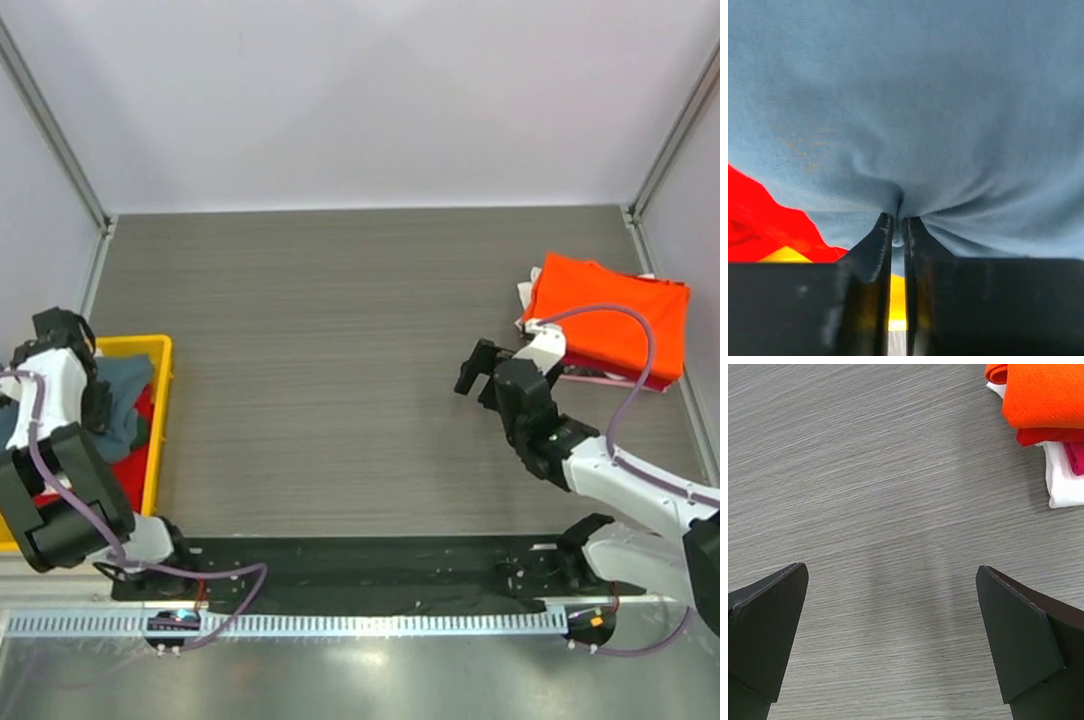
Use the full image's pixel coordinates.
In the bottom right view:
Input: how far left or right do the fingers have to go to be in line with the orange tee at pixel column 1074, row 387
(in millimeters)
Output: Right 80 mm.
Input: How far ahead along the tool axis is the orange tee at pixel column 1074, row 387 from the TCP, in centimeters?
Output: About 4.9 cm.
